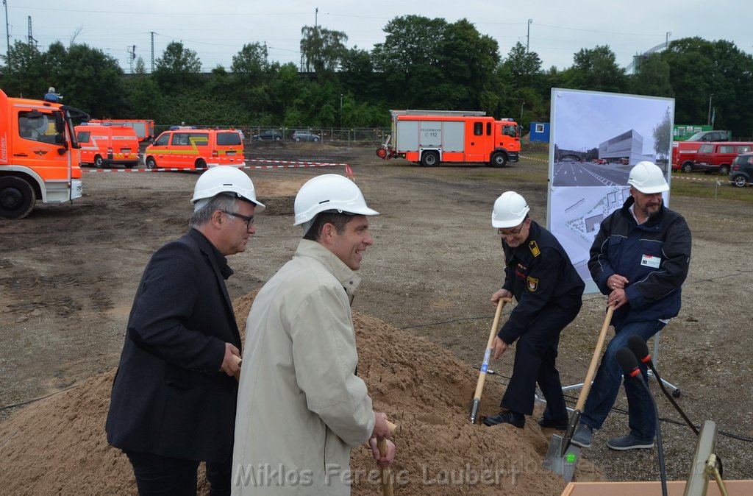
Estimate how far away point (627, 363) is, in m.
2.266
